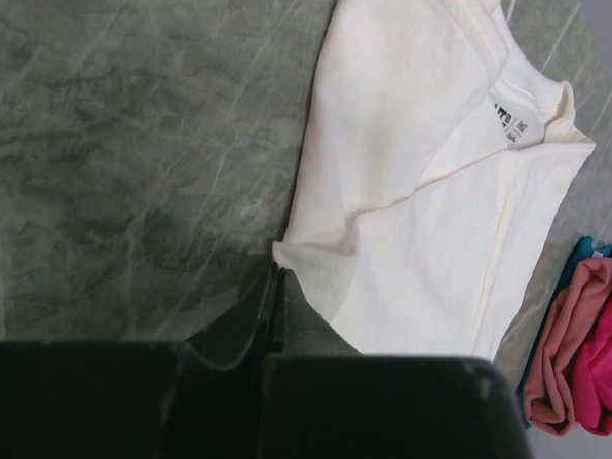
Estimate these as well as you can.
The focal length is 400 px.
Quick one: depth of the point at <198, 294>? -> 0.138 m
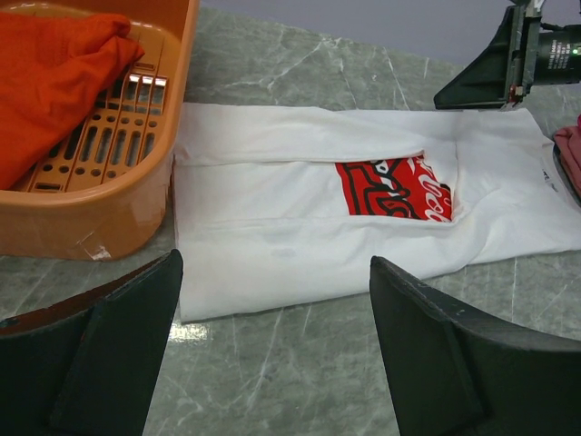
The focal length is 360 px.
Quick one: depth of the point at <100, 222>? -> 0.262 m
